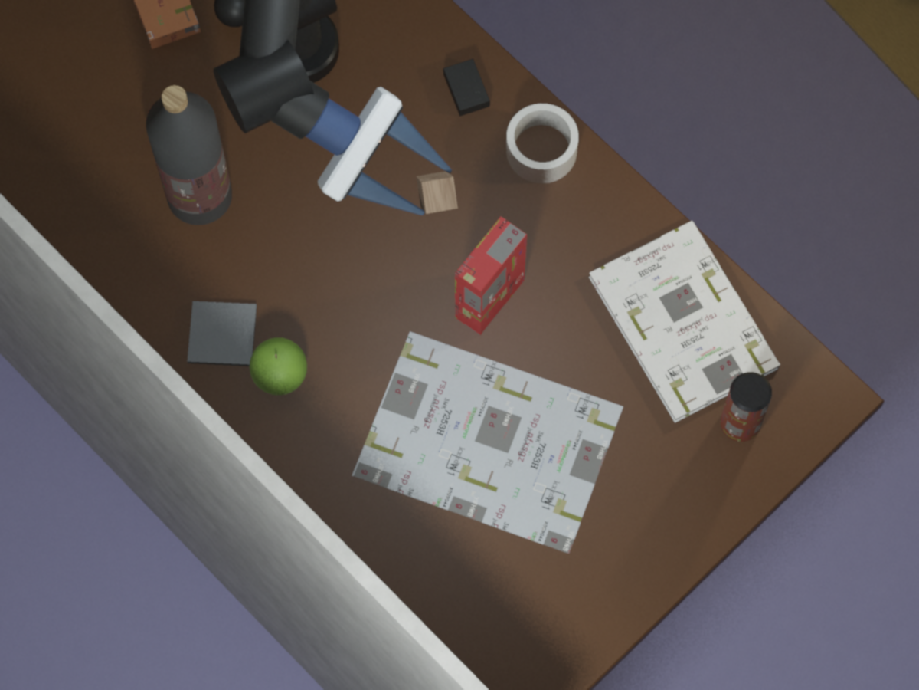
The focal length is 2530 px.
If I'm looking through this camera, how far away is the tile at <221, 333> (metres)? Answer: Approx. 3.32m
Tell me how far it is between the book at <682, 320> and pixel <372, 81>. Measure in metres. Answer: Approx. 0.54m
Can you tell if the bottle at <189, 156> is more than 7m away from the camera? Answer: Nope
